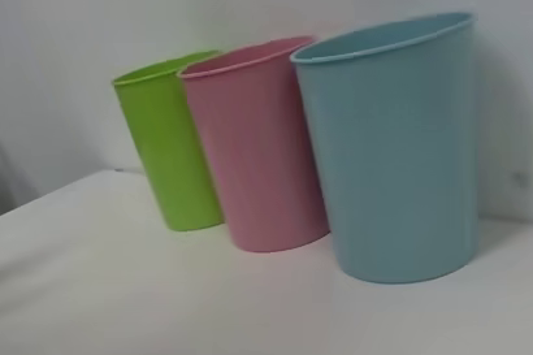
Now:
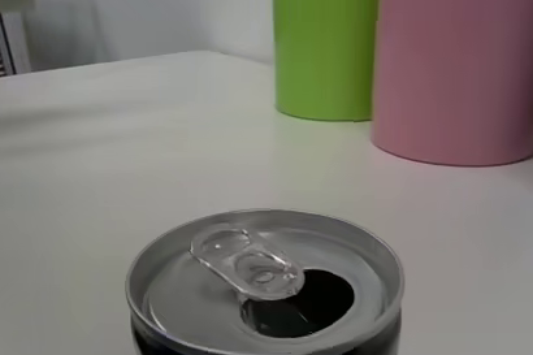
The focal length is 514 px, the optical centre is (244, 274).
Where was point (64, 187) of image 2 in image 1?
[25, 340]
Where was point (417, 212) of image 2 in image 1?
[257, 297]
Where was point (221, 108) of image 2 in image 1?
[123, 235]
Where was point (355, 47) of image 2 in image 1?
[202, 178]
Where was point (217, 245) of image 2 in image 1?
out of view
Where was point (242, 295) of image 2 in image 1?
out of view
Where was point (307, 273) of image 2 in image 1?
out of view
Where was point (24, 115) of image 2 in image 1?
out of view
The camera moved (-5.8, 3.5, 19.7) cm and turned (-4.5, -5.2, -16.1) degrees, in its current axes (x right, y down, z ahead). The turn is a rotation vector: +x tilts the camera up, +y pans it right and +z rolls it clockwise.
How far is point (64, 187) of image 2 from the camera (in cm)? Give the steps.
Match in image 1: (25, 340)
Lens distortion: small
With the camera's turn undone = (25, 340) rotated by (4.5, 5.2, 16.1) degrees = (74, 244)
Disparity in y = 244 - 187 = 57 px
Pixels from centre = 244 - 274 = -30 px
Depth = (focal length × move down - pixels from centre × move ahead) / disparity = (514 × 3.5 - (-30) × 19.7) / 57 = (1799 - (-591)) / 57 = 2390 / 57 = 41.9 cm
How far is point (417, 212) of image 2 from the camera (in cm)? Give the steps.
Match in image 1: (257, 297)
Lens distortion: small
With the camera's turn undone = (257, 297) rotated by (4.5, 5.2, 16.1) degrees = (302, 266)
Disparity in x = 302 - 417 = -115 px
Pixels from centre = 302 - 244 = 58 px
Depth = (focal length × move right - pixels from centre × move ahead) / disparity = (514 × (-5.8) - 58 × 19.7) / (-115) = (-2981.2 - 1142.6) / (-115) = -4123.8 / (-115) = 35.9 cm
